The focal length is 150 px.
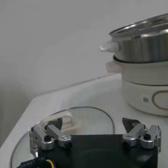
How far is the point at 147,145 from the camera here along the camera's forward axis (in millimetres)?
149

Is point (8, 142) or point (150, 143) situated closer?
point (150, 143)

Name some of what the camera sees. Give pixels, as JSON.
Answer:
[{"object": "round clear glass lid", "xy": [88, 121]}]

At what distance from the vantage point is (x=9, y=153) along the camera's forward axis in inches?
16.14

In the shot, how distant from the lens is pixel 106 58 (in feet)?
2.391

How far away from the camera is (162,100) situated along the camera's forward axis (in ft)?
1.114

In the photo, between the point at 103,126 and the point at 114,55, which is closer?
the point at 103,126

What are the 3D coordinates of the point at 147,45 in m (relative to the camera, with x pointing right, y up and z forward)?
(0.131, 0.079, 0.310)

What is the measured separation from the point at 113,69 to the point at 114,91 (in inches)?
6.82

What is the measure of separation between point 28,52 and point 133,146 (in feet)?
2.204

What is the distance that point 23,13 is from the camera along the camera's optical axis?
651 millimetres

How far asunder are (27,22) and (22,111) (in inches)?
17.81

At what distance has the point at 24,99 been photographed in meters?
0.792

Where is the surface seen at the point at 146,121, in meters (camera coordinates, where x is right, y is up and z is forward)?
(0.157, -0.093, 0.373)

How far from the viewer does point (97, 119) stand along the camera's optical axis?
443mm

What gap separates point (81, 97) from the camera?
24.14 inches

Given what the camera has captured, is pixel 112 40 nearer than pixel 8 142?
Yes

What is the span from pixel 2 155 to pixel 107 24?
629mm
